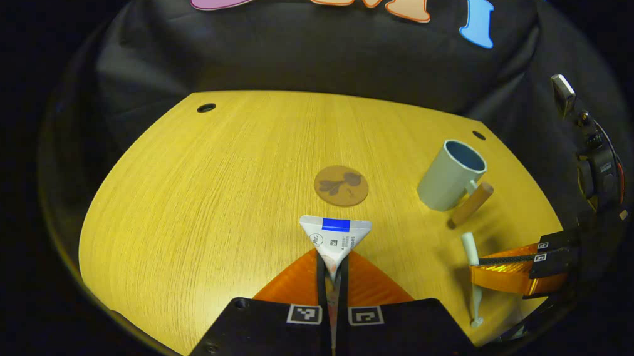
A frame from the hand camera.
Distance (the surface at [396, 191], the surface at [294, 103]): 35.1 centimeters
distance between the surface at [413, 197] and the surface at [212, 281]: 31.9 centimeters
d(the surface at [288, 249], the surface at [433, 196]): 21.7 centimeters
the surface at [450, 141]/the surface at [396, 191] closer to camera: The surface at [450, 141]
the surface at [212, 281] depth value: 19.4 centimeters
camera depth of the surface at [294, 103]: 47.5 centimeters
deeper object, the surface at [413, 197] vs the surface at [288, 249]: The surface at [413, 197]
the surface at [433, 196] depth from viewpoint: 25.8 centimeters
